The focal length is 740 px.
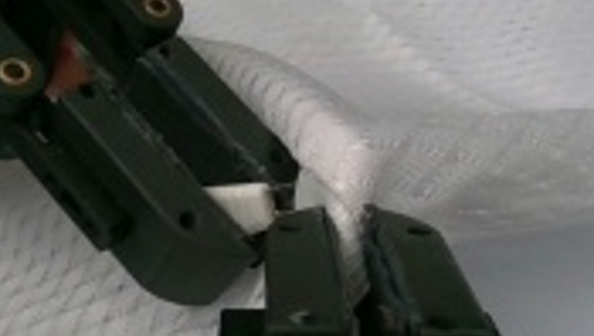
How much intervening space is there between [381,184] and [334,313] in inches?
1.65

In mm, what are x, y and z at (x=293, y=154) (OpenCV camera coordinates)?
(-1, -2, 123)

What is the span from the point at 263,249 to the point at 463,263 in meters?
0.078

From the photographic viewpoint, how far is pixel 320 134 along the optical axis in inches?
4.68

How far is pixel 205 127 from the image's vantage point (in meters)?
0.136

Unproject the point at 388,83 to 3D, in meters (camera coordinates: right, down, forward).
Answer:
(0.028, -0.025, 0.227)

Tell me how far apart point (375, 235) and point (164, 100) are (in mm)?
58

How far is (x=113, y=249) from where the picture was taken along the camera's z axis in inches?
5.06

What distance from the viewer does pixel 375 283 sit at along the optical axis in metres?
0.088

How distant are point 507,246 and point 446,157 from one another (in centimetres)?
6.4

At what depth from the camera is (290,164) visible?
120 millimetres

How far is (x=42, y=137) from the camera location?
0.416 feet

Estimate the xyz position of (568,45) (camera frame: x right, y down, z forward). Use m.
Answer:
(0.084, -0.038, 0.234)

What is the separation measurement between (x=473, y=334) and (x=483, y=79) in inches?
6.43

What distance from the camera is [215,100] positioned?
138 mm

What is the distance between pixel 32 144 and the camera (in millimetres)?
126

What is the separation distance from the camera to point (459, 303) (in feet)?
0.258
